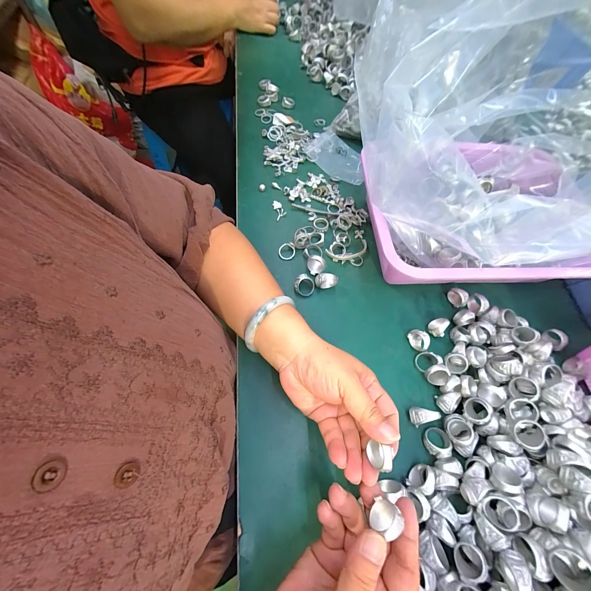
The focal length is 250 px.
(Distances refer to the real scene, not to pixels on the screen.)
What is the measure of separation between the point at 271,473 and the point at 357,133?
0.53 m

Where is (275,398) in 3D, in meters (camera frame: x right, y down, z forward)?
(-0.022, 0.115, 0.283)

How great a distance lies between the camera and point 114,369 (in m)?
0.15

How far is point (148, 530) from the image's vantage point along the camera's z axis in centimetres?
14.9

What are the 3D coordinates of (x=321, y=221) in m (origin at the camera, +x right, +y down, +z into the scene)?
(0.040, -0.111, 0.384)

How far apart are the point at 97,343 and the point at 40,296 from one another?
1.40 inches

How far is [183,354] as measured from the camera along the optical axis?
18.4 centimetres

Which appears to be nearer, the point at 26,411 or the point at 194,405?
the point at 26,411

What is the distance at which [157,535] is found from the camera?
0.15 metres

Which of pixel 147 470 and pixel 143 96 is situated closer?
pixel 147 470

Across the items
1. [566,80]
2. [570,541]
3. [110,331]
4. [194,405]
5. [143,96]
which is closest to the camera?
[110,331]

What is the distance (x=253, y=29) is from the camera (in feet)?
1.92

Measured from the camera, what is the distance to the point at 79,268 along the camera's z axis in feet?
0.47

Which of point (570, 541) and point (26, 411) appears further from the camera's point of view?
point (570, 541)

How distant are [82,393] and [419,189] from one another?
377 millimetres

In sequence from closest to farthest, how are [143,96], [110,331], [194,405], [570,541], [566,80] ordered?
[110,331], [194,405], [570,541], [566,80], [143,96]

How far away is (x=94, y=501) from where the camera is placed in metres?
0.13

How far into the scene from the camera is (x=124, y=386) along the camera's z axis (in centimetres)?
15.1

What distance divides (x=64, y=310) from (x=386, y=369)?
304 mm

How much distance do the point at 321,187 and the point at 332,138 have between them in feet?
0.39

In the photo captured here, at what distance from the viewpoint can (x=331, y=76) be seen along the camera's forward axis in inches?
20.54

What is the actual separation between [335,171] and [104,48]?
2.182 ft

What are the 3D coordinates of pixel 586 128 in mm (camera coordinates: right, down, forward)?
(605, -348, 529)
